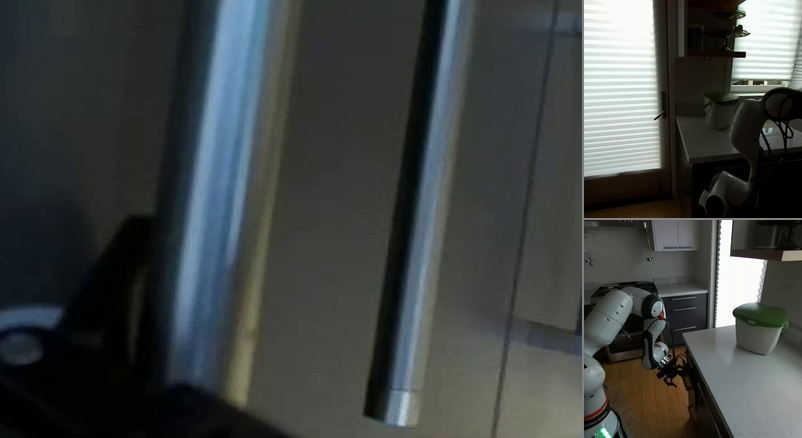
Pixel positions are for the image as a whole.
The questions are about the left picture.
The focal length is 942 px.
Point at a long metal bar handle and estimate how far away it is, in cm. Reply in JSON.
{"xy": [238, 53], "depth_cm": 13.2}
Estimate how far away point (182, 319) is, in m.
0.13
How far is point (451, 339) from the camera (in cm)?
40.0
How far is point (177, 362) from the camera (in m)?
0.13
